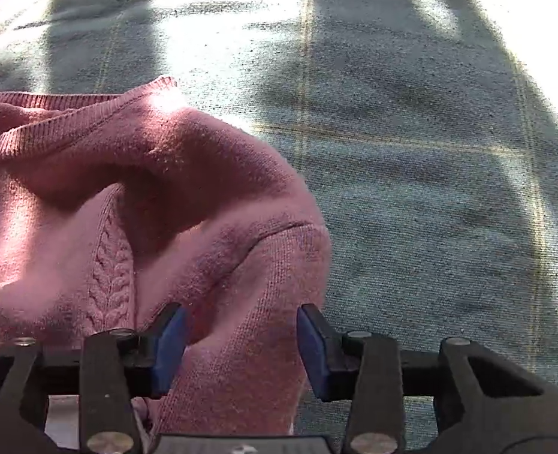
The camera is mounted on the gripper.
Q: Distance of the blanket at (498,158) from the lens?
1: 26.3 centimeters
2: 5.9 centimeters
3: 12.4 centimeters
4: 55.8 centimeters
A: 1: 26.3 centimeters
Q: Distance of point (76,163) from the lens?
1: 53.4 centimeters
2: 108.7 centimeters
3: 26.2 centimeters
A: 3: 26.2 centimeters
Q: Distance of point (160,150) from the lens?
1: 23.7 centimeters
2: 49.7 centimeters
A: 1: 23.7 centimeters
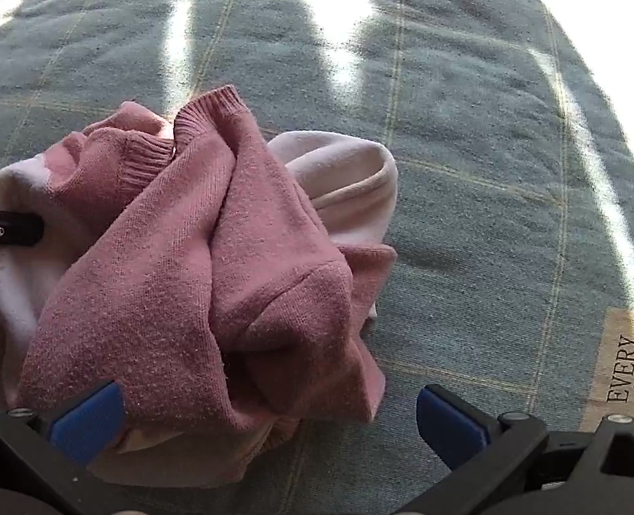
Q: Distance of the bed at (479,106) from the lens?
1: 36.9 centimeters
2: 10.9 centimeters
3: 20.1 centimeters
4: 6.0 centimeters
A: 1: 36.9 centimeters
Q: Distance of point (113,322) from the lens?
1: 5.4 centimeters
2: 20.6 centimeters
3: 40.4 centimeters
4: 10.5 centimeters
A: 2: 20.6 centimeters
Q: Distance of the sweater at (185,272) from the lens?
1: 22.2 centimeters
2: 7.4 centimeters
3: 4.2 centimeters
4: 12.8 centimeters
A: 1: 22.2 centimeters
